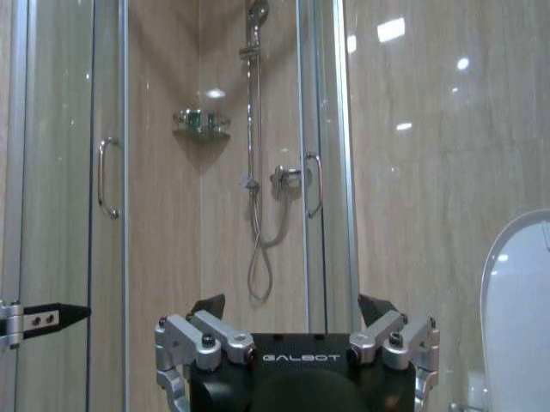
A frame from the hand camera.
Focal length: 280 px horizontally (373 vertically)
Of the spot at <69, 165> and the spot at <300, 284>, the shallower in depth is the spot at <69, 165>.
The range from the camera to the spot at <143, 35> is 129 cm.
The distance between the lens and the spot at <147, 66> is 131 cm.
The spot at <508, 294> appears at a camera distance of 77 cm.
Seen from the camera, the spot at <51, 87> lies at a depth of 92 cm.
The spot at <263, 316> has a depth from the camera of 136 cm.
